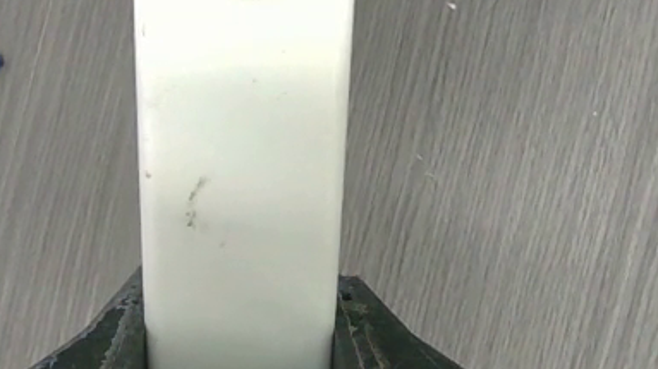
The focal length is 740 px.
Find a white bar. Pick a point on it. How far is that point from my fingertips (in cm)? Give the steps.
Where the fingertips would meet: at (250, 284), depth ≈ 14.9 cm
White bar: at (243, 31), depth ≈ 9.7 cm
Ahead = object depth - fingertip depth = 9.7 - 14.9 = -5.2 cm
Right of the fingertips ≈ 0.0 cm
Down from the fingertips ≈ -3.9 cm
Distance = √(ahead² + right² + down²) = √((-5.2)² + 0.0² + (-3.9)²) = 6.5 cm
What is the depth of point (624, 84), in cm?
31.2
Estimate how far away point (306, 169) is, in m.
0.103
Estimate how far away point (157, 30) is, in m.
0.097
